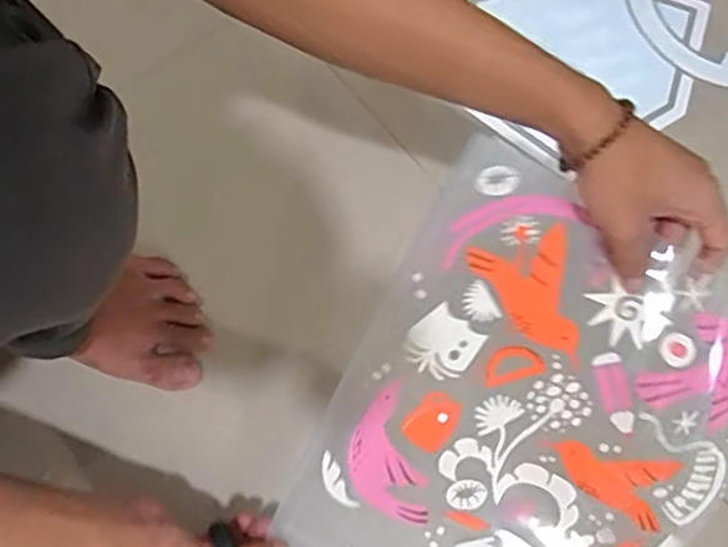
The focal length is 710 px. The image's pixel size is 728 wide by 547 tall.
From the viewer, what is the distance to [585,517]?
545 mm

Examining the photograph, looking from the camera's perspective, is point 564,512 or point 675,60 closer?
point 564,512

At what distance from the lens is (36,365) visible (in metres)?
0.587

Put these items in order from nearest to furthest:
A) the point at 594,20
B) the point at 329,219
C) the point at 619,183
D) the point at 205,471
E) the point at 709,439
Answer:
the point at 619,183 → the point at 709,439 → the point at 205,471 → the point at 329,219 → the point at 594,20

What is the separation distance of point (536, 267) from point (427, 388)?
0.119 m

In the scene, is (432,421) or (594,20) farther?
(594,20)

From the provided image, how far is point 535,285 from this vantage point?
1.676 feet

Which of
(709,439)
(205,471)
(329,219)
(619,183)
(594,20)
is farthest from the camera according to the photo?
(594,20)

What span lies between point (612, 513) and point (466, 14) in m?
0.380

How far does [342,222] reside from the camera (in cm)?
66.5

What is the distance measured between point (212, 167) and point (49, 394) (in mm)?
250

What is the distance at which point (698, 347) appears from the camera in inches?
19.30

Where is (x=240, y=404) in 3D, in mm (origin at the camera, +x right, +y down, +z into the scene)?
(-105, 112, 598)

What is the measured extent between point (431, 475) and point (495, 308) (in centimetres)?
13.7

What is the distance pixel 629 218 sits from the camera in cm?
44.6

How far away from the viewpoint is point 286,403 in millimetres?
597

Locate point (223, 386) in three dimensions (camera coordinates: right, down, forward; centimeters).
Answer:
(-12.1, 9.8, 60.2)

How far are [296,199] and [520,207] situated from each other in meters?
0.247

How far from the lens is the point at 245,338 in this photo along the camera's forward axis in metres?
0.614

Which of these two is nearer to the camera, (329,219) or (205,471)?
(205,471)

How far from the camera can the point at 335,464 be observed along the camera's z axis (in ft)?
1.728

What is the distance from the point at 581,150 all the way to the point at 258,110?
1.124 feet

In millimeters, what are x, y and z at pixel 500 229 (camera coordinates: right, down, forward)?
(96, -30, 504)
